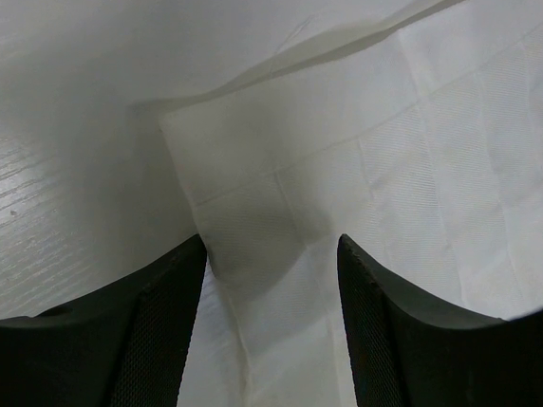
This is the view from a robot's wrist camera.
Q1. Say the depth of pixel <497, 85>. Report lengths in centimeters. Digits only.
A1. 18.2

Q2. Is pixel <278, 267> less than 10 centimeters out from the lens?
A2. no

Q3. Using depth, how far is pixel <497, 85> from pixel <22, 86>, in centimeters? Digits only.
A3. 20.3

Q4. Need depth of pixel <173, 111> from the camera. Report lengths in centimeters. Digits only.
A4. 13.3

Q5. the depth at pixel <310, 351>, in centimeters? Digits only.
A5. 18.6

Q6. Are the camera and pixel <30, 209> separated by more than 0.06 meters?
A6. yes

